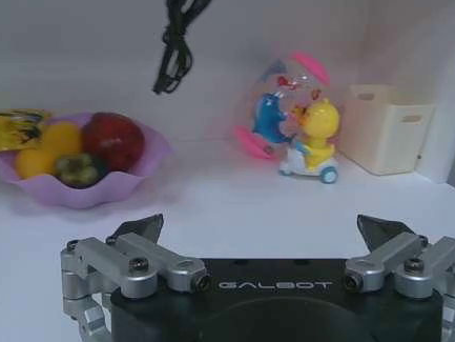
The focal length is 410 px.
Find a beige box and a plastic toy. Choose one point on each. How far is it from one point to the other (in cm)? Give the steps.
Beige box: pixel (385, 127), depth: about 63.7 cm
Plastic toy: pixel (310, 156), depth: about 60.9 cm
Gap in the image plane: about 12.8 cm
Depth gap = 63.7 - 60.9 = 2.8 cm
Total distance = sqrt(gap in the image plane^2 + depth gap^2) = sqrt(12.8^2 + 2.8^2) = 13.1 cm
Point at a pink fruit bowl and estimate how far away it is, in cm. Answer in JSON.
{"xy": [43, 188], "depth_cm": 44.0}
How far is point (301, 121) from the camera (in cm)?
61.1
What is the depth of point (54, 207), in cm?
47.9
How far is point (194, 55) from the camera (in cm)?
66.2
